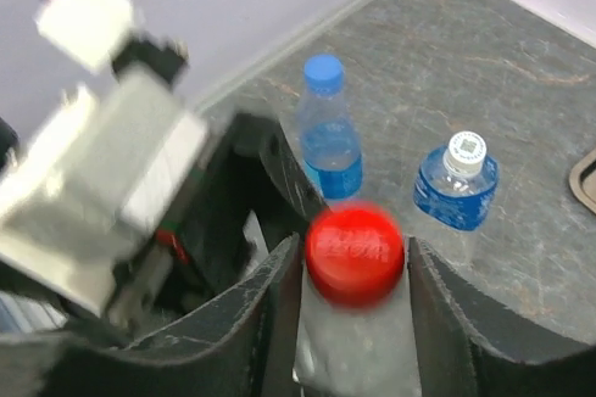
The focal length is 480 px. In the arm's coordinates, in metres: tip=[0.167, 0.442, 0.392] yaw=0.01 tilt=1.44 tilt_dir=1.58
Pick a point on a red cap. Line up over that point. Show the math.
Red cap: pixel (354, 241)
Where the gripper would land: (355, 248)
Gap right in the picture ≈ 0.000 m
Gap up in the picture ≈ -0.003 m
Picture right, in the arm's axes = (cos(yaw), sin(yaw)) = (cos(0.01), sin(0.01)) = (1.000, 0.010)
Picture up, in the arm's axes = (-sin(yaw), cos(yaw)) = (-0.010, 1.000)
Move = gap right * picture right + gap up * picture up = 0.000 * (1.000, 0.010) + (-0.003) * (-0.010, 1.000) = (0.000, -0.003) m
New position = tip + move = (0.167, 0.442) + (0.000, -0.003) = (0.167, 0.439) m
Length of the move = sqrt(0.000^2 + (-0.003)^2) = 0.003 m
Lined up already (within 0.02 m)? 0.003 < 0.02, so yes
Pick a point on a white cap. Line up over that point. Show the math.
White cap: pixel (464, 156)
Where the gripper would land: (355, 248)
Gap right in the picture ≈ 0.081 m
Gap up in the picture ≈ 0.154 m
Picture right, in the arm's axes = (cos(yaw), sin(yaw)) = (cos(0.01), sin(0.01)) = (1.000, 0.010)
Picture up, in the arm's axes = (-sin(yaw), cos(yaw)) = (-0.010, 1.000)
Move = gap right * picture right + gap up * picture up = 0.081 * (1.000, 0.010) + 0.154 * (-0.010, 1.000) = (0.079, 0.155) m
New position = tip + move = (0.167, 0.442) + (0.079, 0.155) = (0.246, 0.597) m
Length of the move = sqrt(0.079^2 + 0.155^2) = 0.174 m
Lined up already (within 0.02 m)? 0.174 >= 0.02, so no
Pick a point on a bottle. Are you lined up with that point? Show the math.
Bottle: pixel (327, 129)
Where the gripper would land: (355, 248)
Gap right in the picture ≈ -0.032 m
Gap up in the picture ≈ 0.218 m
Picture right, in the arm's axes = (cos(yaw), sin(yaw)) = (cos(0.01), sin(0.01)) = (1.000, 0.010)
Picture up, in the arm's axes = (-sin(yaw), cos(yaw)) = (-0.010, 1.000)
Move = gap right * picture right + gap up * picture up = -0.032 * (1.000, 0.010) + 0.218 * (-0.010, 1.000) = (-0.034, 0.218) m
New position = tip + move = (0.167, 0.442) + (-0.034, 0.218) = (0.133, 0.660) m
Length of the move = sqrt((-0.034)^2 + 0.218^2) = 0.221 m
Lined up (within 0.02 m)? 0.221 >= 0.02, so no
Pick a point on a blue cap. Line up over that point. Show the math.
Blue cap: pixel (323, 71)
Where the gripper would land: (355, 248)
Gap right in the picture ≈ -0.030 m
Gap up in the picture ≈ 0.229 m
Picture right, in the arm's axes = (cos(yaw), sin(yaw)) = (cos(0.01), sin(0.01)) = (1.000, 0.010)
Picture up, in the arm's axes = (-sin(yaw), cos(yaw)) = (-0.010, 1.000)
Move = gap right * picture right + gap up * picture up = -0.030 * (1.000, 0.010) + 0.229 * (-0.010, 1.000) = (-0.032, 0.229) m
New position = tip + move = (0.167, 0.442) + (-0.032, 0.229) = (0.135, 0.671) m
Length of the move = sqrt((-0.032)^2 + 0.229^2) = 0.231 m
Lined up already (within 0.02 m)? 0.231 >= 0.02, so no
